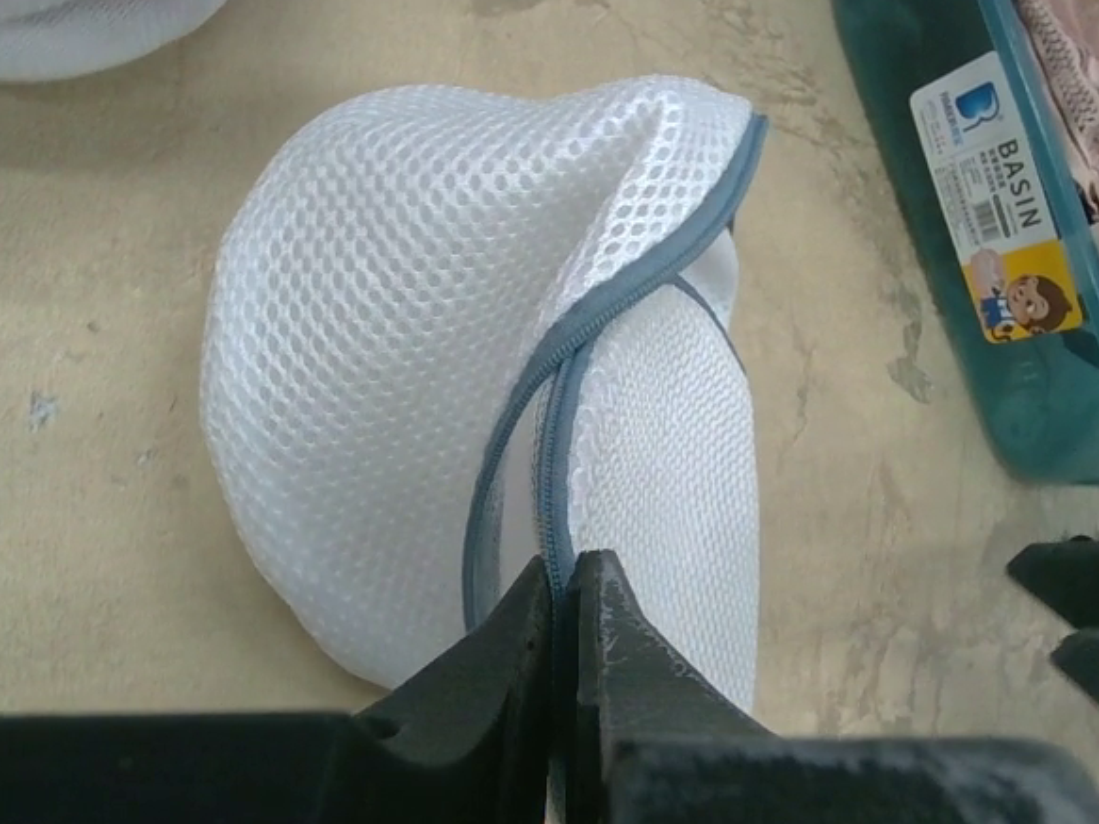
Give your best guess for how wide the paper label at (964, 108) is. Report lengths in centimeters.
4.5 cm
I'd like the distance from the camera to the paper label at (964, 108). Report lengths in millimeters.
356 mm
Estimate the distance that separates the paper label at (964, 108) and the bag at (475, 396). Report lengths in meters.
0.298 m
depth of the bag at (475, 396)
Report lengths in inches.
6.4 in
